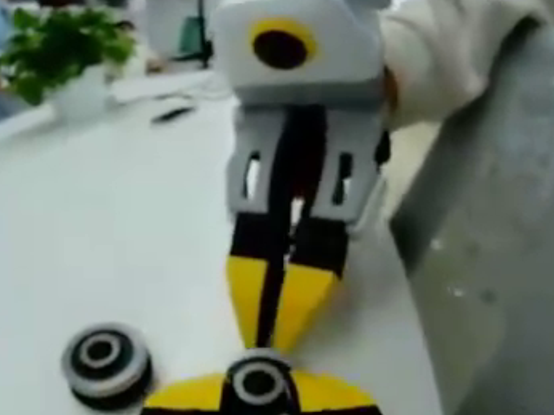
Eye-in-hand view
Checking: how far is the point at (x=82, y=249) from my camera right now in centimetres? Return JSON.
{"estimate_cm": 23.0}

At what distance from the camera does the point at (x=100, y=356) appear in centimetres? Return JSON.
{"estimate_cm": 12.5}

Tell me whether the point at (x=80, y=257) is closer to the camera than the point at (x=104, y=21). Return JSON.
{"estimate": true}

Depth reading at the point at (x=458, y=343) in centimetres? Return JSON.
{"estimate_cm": 16.8}

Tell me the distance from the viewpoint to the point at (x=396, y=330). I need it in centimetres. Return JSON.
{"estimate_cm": 16.8}

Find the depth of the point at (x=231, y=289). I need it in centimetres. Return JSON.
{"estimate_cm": 15.1}

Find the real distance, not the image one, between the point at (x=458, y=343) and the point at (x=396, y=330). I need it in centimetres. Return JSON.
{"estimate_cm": 4.5}

